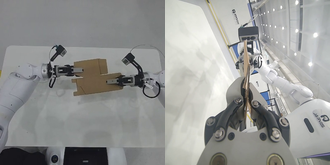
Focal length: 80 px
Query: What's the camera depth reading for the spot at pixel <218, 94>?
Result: That's 0.38 m.
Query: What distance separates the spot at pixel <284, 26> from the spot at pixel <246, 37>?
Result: They're about 6.36 m apart.
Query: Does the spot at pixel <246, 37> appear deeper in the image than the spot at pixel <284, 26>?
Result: No
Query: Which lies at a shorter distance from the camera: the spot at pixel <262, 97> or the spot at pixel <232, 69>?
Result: The spot at pixel <262, 97>, I think.
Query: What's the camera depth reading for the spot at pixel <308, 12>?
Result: Somewhere near 3.14 m.
